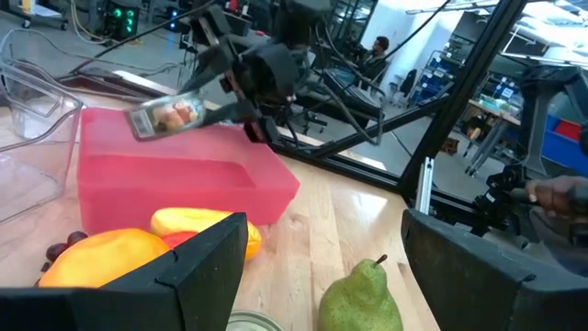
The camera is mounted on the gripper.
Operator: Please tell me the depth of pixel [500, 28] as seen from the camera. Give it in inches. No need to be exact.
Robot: Roughly 21 in.
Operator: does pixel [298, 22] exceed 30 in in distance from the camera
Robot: No
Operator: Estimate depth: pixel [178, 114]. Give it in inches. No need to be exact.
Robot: Maybe 13 in.
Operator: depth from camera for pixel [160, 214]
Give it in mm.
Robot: It's roughly 287 mm from the lens.
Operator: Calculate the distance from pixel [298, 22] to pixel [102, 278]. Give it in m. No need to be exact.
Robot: Best guess: 0.34 m.
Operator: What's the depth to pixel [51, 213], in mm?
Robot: Somewhere near 305 mm.
